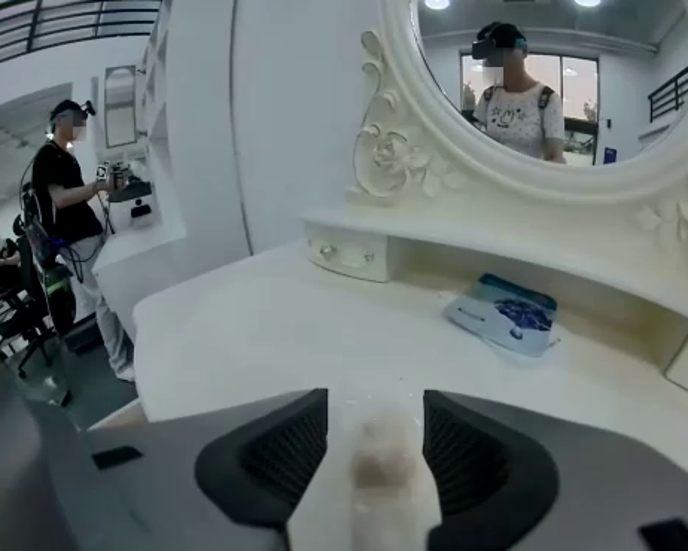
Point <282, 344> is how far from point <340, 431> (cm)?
11.0 cm
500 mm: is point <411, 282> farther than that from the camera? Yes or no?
no
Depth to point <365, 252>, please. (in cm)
31.1 cm
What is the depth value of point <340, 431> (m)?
0.137 m
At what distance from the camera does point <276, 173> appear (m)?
0.661 m
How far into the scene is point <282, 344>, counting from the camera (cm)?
22.2 cm
